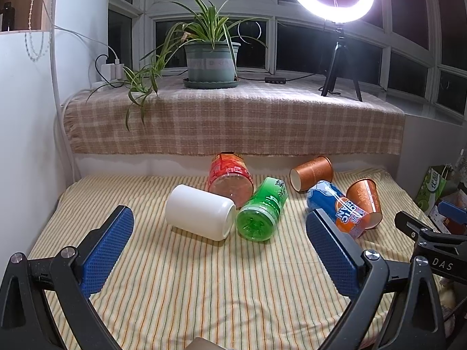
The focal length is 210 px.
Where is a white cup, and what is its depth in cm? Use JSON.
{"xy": [202, 213], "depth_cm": 30.0}
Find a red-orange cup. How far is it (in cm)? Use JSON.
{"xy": [361, 193], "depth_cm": 33.2}
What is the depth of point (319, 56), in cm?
109.1
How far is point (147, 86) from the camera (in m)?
0.402
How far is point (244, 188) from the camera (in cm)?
37.3
